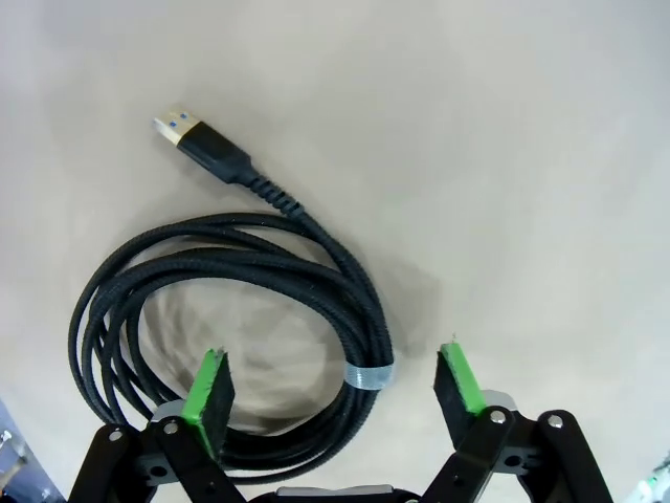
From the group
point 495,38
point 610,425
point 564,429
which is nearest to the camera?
point 564,429

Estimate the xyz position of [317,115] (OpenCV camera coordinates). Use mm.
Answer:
(-5, -47, 119)

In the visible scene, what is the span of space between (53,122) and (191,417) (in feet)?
0.40

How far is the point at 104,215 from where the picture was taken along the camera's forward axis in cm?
13.0

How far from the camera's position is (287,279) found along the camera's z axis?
12.5 centimetres

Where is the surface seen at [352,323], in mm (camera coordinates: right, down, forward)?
(6, 23, 133)

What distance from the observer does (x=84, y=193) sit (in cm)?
12.5

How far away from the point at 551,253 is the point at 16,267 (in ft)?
0.80

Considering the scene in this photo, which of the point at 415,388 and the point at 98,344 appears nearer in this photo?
the point at 98,344

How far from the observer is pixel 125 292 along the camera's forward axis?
0.13m

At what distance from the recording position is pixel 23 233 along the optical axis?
0.13 meters

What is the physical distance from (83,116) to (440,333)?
0.17m

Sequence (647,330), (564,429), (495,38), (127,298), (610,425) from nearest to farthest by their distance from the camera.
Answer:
1. (564,429)
2. (495,38)
3. (127,298)
4. (647,330)
5. (610,425)

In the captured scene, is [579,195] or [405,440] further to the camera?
[405,440]

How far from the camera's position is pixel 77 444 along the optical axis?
0.623 ft

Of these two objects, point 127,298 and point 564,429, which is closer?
point 564,429

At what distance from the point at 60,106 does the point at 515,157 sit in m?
0.17

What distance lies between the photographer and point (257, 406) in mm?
170

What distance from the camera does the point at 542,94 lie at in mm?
117

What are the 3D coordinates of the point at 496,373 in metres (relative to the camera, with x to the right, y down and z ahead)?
(0.079, 0.056, 0.168)

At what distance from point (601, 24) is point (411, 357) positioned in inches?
6.53

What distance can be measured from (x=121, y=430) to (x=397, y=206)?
0.12m

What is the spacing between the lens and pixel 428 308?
0.495 ft
